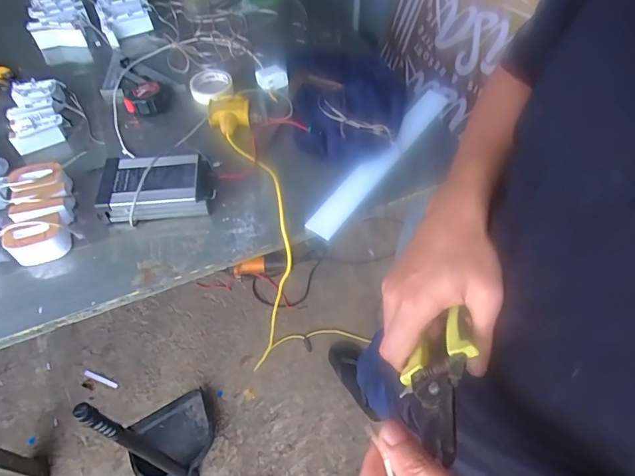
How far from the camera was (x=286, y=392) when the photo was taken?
1324 millimetres

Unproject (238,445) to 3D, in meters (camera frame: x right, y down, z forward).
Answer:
(-0.226, 0.592, 1.234)

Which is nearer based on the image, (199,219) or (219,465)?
(199,219)

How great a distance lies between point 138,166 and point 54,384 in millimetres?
996

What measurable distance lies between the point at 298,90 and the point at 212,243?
385 mm

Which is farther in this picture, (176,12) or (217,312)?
(217,312)

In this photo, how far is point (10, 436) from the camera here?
1.268 m

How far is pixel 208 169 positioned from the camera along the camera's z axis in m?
0.786

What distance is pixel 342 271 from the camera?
157.5 centimetres

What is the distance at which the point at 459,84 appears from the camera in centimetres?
159.4

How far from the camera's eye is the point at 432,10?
1.690 meters

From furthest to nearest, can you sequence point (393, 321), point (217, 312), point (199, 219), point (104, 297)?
point (217, 312) > point (199, 219) > point (104, 297) > point (393, 321)

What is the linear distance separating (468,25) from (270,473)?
161.6 centimetres

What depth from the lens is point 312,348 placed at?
1.391 metres

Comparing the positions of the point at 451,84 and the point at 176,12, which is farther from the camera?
the point at 451,84

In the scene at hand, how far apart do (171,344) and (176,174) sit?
840 millimetres

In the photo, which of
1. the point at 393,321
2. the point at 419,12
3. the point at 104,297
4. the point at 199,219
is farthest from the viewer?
the point at 419,12

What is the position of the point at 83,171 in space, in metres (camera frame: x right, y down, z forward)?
(-0.438, -0.124, 0.806)

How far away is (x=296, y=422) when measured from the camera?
1.271 meters

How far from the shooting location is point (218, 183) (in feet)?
2.534

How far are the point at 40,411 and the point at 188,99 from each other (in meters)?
1.079

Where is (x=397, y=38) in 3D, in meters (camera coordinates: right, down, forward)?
(0.313, -0.785, 1.710)

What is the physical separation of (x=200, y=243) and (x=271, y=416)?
0.778 m
